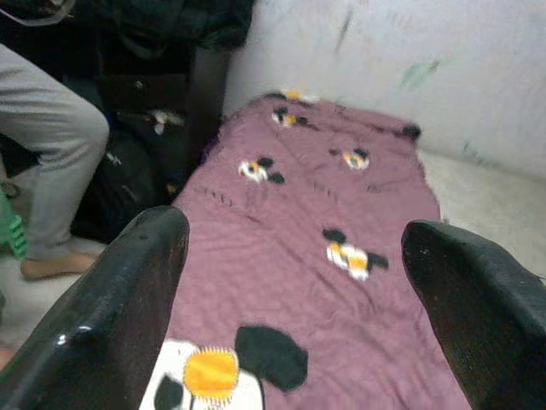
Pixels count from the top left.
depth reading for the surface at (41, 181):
88.7 centimetres
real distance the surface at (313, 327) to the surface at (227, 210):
31.9 centimetres
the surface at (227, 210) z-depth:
73.9 centimetres
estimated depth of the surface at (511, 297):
6.1 centimetres
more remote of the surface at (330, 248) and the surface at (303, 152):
the surface at (303, 152)
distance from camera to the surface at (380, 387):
45.7 centimetres
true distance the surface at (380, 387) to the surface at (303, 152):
69.6 centimetres
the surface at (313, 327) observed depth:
52.1 centimetres
